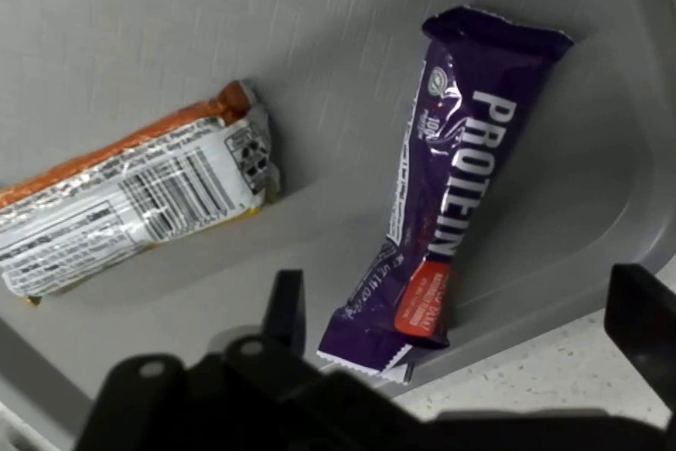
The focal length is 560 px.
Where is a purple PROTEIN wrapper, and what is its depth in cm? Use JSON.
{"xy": [490, 59], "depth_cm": 18.3}
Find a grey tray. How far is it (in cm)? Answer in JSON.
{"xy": [26, 52], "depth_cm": 19.4}
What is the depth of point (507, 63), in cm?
18.4
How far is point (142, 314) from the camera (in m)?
0.248
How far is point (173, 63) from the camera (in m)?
0.197
